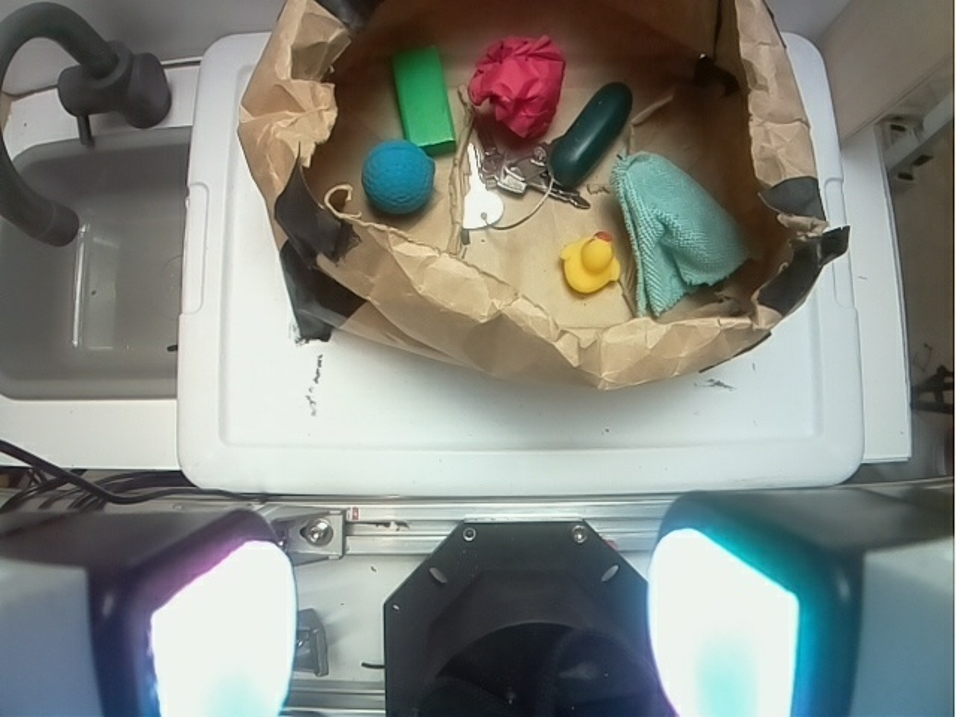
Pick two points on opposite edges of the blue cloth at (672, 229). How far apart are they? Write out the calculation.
True span ≈ 6.0 cm
Edges: (630, 238), (731, 217)
Apparent span = √((731 - 630)² + (238 - 217)²) = 103 px
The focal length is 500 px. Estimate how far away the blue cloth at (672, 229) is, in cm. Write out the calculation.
Depth = focal length × true span / apparent span = 500 × 6.0 / 103 = 29.1 cm
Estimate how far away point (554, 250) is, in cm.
30.4
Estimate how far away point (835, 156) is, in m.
0.298
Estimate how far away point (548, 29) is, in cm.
29.8
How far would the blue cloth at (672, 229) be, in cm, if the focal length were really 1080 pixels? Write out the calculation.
Depth = focal length × true span / apparent span = 1080 × 6.0 / 103 = 62.9 cm
